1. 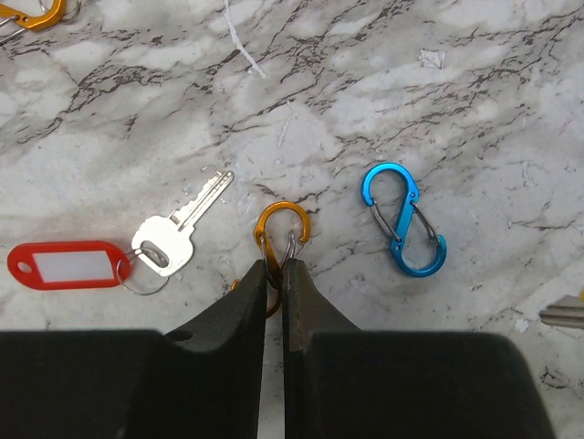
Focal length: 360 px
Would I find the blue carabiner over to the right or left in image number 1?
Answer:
Right.
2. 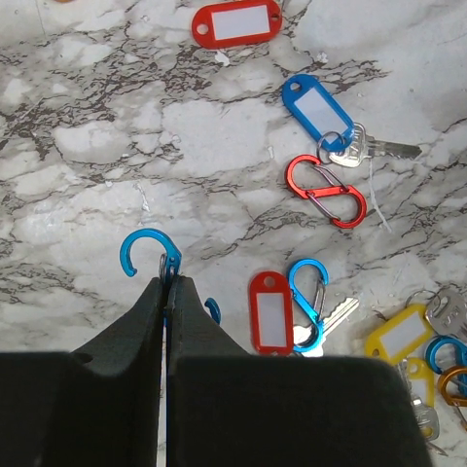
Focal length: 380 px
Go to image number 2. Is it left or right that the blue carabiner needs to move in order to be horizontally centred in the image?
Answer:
Left.
